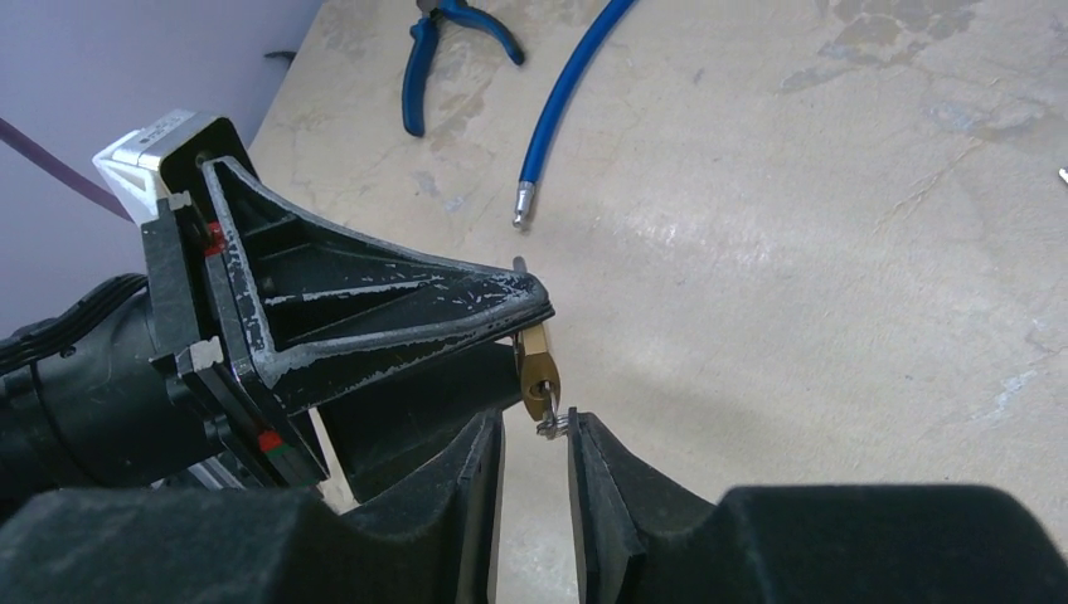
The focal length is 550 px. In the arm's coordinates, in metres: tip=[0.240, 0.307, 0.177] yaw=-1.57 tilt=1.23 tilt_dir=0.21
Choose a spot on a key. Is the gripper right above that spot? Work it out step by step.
Key: pixel (549, 425)
Spot straight below the gripper: (697, 455)
Error right in the image ≈ -0.009 m
Error up in the image ≈ -0.002 m
Image right, in the arm's axes = (cos(yaw), sin(yaw)) = (cos(-1.57), sin(-1.57)) = (0.001, -1.000)
Image up, in the arm's axes = (-sin(yaw), cos(yaw)) = (1.000, 0.001)
Move = error right × image right + error up × image up = -0.009 × (0.001, -1.000) + (-0.002) × (1.000, 0.001) = (-0.002, 0.009) m
Target = tip + move = (0.240, 0.307) + (-0.002, 0.009) = (0.238, 0.316) m
Distance to move = √((-0.002)² + 0.009²) = 0.009 m
Lined up (within 0.02 m)? 0.009 < 0.02, so yes
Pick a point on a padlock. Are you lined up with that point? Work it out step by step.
Padlock: pixel (537, 365)
Spot straight below the gripper: (697, 455)
Error right in the image ≈ -0.005 m
Error up in the image ≈ 0.014 m
Image right, in the arm's axes = (cos(yaw), sin(yaw)) = (cos(-1.57), sin(-1.57)) = (0.001, -1.000)
Image up, in the arm's axes = (-sin(yaw), cos(yaw)) = (1.000, 0.001)
Move = error right × image right + error up × image up = -0.005 × (0.001, -1.000) + 0.014 × (1.000, 0.001) = (0.014, 0.005) m
Target = tip + move = (0.240, 0.307) + (0.014, 0.005) = (0.254, 0.312) m
Distance to move = √(0.014² + 0.005²) = 0.015 m
Lined up (within 0.02 m)? 0.015 < 0.02, so yes
